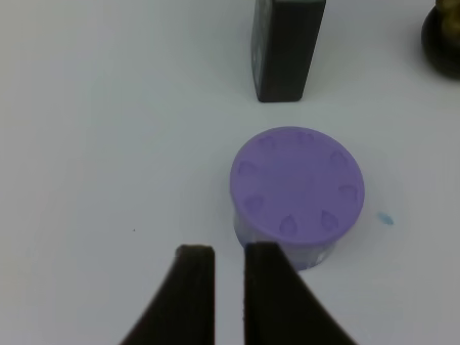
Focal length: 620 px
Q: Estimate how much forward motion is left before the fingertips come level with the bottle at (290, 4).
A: 27.4cm
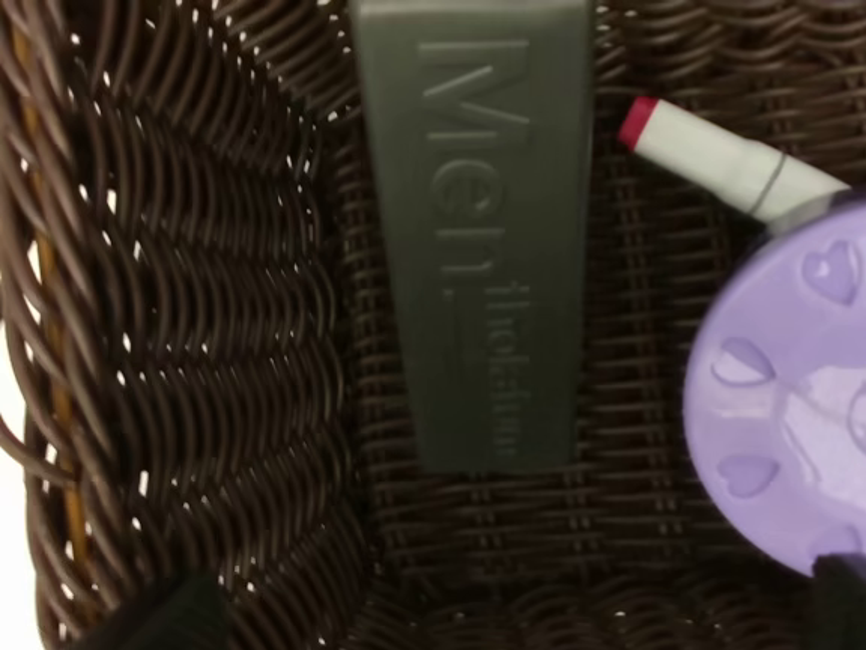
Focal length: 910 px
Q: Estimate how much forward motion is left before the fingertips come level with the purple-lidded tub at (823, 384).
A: 5.0cm
